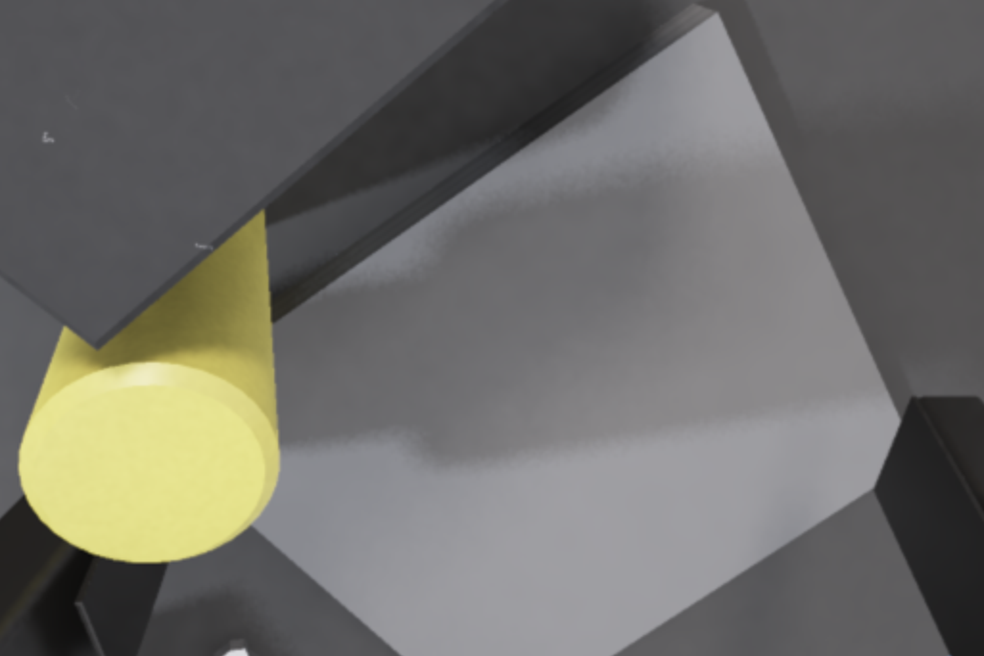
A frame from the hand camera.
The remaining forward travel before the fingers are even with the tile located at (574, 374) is 2.0 cm.
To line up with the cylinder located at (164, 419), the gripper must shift left.
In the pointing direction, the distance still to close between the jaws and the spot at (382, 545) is 0.7 cm.
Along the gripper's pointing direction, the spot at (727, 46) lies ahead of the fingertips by 3.3 cm.
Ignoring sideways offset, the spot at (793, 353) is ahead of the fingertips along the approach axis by 2.9 cm.
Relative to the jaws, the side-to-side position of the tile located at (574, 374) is 0.7 cm right.
